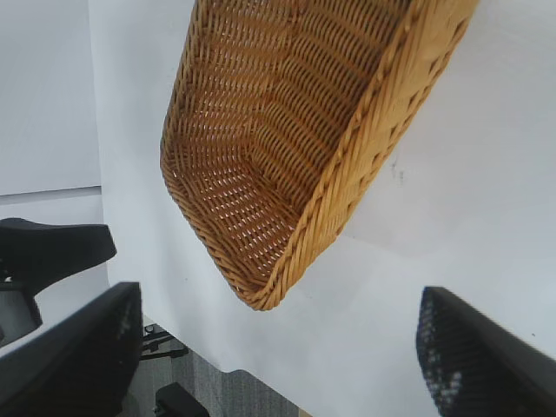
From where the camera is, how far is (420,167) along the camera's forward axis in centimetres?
29.8

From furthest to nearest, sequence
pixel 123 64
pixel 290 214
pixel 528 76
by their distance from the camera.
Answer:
pixel 123 64, pixel 290 214, pixel 528 76

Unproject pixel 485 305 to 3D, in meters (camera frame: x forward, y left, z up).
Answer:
(0.274, -0.124, -0.065)

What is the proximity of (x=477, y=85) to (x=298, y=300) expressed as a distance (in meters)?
0.233

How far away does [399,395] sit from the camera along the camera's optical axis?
329 mm

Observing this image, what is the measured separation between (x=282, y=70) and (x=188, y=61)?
3.09 inches

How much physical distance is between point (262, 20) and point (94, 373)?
0.970 feet

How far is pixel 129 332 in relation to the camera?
0.111 metres

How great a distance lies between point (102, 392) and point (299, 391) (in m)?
0.348

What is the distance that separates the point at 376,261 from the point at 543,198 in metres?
0.123

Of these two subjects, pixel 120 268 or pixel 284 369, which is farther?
pixel 120 268

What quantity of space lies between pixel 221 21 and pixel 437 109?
6.37 inches

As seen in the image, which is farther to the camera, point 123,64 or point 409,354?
point 123,64

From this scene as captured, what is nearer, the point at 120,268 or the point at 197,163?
the point at 197,163

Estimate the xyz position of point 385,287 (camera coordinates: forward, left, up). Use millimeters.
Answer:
(329, -77, -65)

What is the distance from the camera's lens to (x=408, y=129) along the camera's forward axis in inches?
11.91

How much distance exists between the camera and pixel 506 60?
0.250 m

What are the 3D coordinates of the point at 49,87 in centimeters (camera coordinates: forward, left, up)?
(70.2, 36.2, 17.4)

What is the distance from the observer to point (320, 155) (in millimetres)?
351

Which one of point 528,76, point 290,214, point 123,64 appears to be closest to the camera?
point 528,76

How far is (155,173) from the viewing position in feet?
1.948

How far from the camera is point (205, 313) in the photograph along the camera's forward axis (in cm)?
53.0

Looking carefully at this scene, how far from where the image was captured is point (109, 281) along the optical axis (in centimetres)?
78.9
